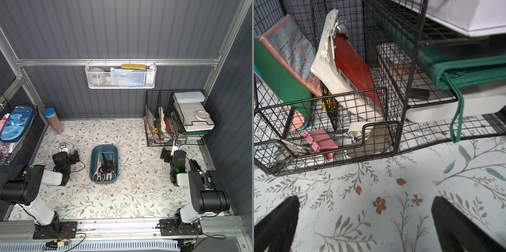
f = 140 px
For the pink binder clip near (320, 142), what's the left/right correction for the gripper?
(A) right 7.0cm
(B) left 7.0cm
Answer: (B)
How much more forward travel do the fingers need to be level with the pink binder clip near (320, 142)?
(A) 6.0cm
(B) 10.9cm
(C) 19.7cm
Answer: (B)
